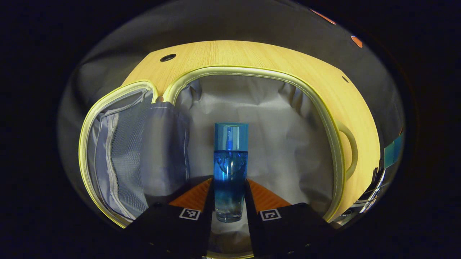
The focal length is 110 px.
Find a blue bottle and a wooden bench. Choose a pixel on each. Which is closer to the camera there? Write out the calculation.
Blue bottle: pixel (230, 169), depth ≈ 11.9 cm
Wooden bench: pixel (230, 54), depth ≈ 25.5 cm
Depths: 11.9 < 25.5
Answer: blue bottle
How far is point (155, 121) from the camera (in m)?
0.10
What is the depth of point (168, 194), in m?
0.08
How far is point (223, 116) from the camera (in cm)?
17.7
